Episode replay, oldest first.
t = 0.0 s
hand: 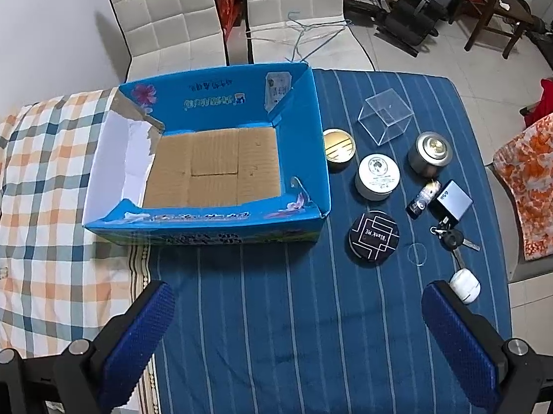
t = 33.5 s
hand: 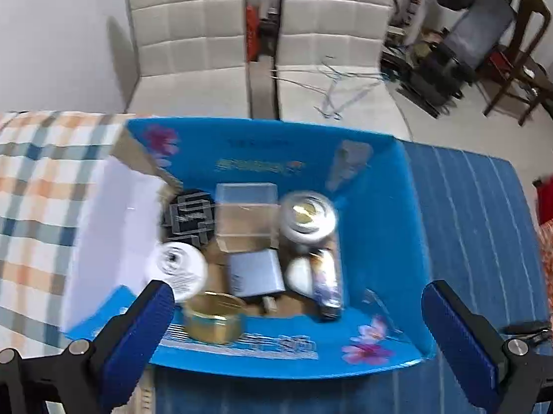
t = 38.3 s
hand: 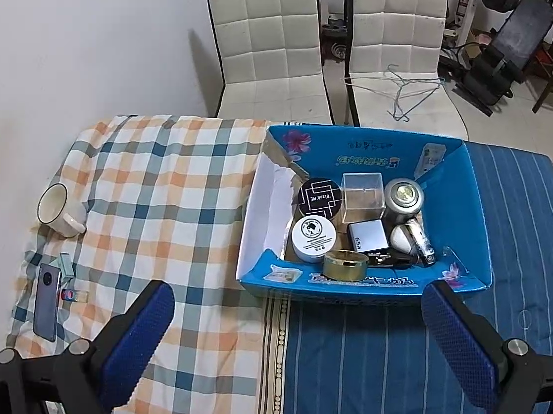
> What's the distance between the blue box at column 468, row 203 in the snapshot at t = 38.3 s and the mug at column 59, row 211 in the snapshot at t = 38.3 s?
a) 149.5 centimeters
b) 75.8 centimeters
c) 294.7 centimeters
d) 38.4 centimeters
b
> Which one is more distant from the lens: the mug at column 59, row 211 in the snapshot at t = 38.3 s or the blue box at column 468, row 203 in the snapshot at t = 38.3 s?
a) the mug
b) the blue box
a
